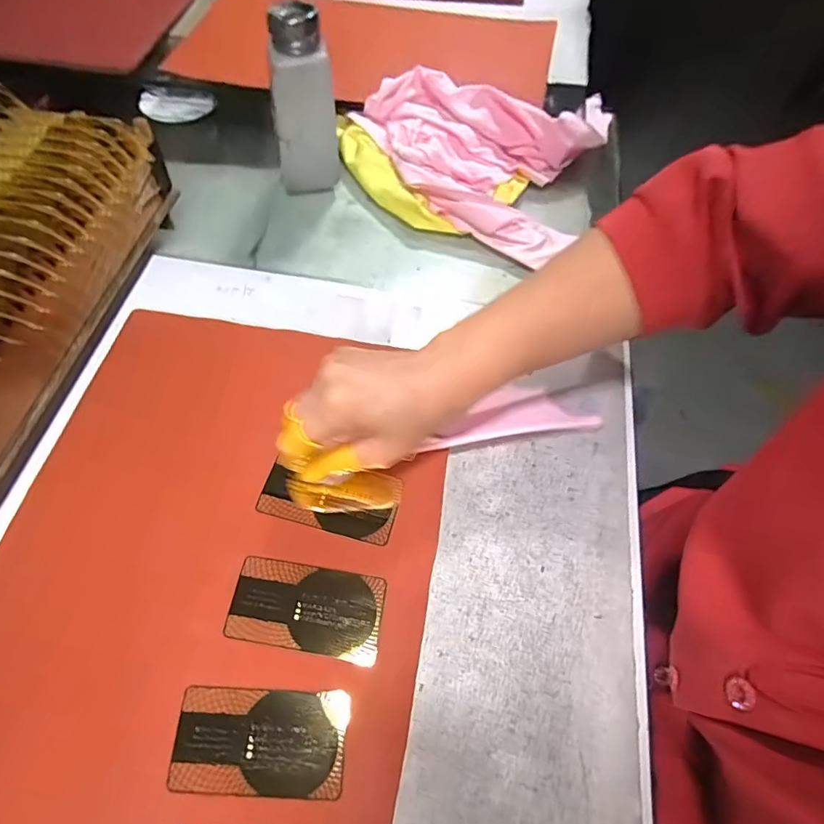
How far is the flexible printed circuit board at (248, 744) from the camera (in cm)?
25.5
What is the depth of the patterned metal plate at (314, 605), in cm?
28.9
